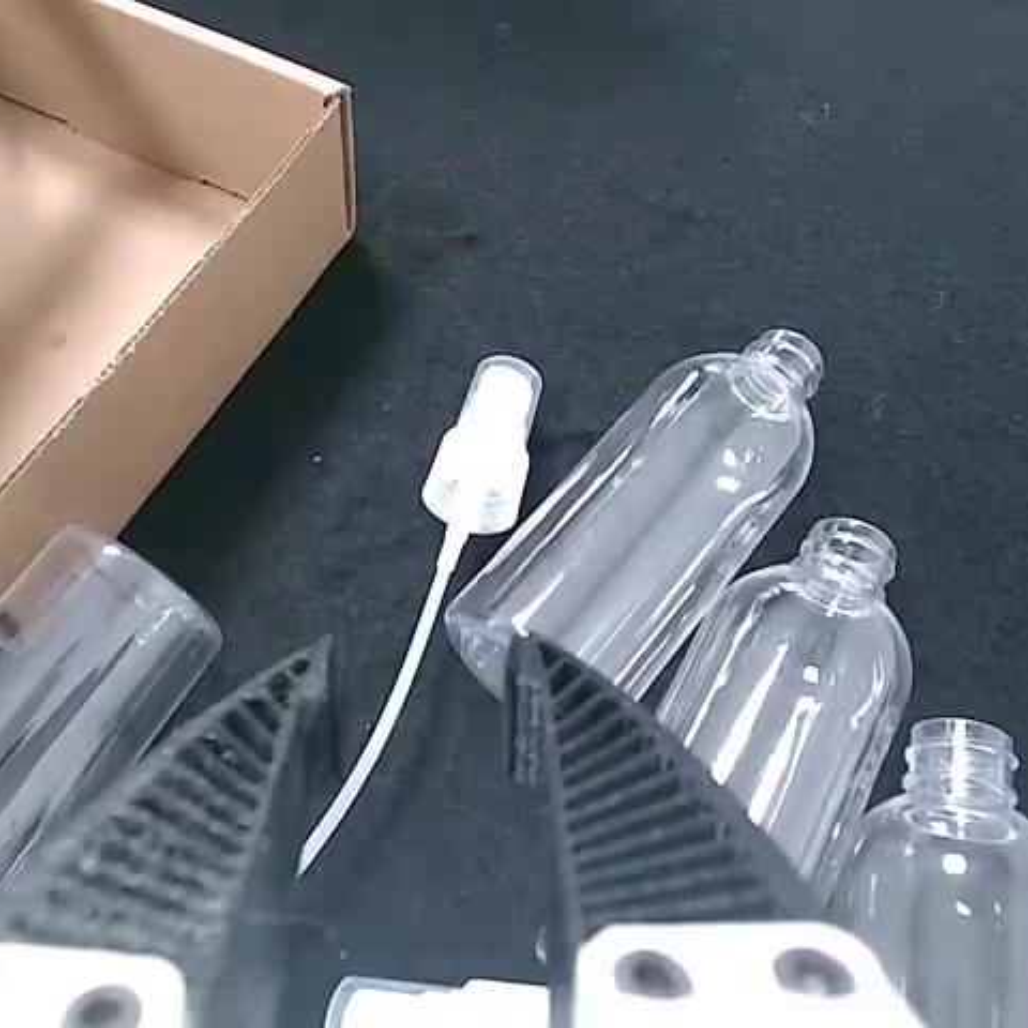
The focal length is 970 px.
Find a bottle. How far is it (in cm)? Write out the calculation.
Location: (617, 566)
Edges: (586, 457), (726, 584)
Apparent size = √((726 − 586)² + (584 − 457)²) = 189 px
Actual size ≈ 3.9 cm
Depth = focal length × actual size / apparent size = 970 × 3.9 / 189 = 20.0 cm
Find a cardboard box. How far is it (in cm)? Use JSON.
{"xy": [7, 348], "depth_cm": 25.3}
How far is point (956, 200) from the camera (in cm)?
27.8
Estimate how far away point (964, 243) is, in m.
0.270
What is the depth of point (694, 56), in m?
0.304
